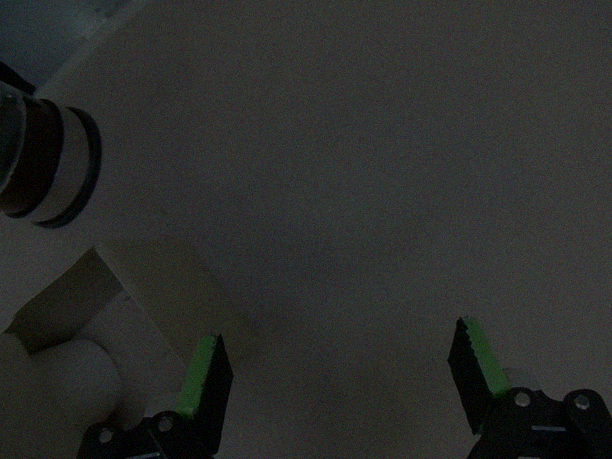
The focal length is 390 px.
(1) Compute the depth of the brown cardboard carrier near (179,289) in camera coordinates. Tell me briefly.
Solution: Looks like 199mm.
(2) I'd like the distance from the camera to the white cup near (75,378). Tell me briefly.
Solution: I'd estimate 218mm.
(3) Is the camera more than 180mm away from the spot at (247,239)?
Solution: Yes.
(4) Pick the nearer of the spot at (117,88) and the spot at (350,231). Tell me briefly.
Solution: I'd say the spot at (350,231).
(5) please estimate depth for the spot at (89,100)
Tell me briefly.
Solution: Approximately 284mm.
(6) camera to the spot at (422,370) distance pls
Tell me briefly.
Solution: It's about 223mm away.
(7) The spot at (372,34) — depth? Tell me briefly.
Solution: The camera is 246mm from the spot at (372,34).
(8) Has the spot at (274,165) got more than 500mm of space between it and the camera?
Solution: No.
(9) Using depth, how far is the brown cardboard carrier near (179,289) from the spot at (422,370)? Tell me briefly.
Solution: About 152mm apart.
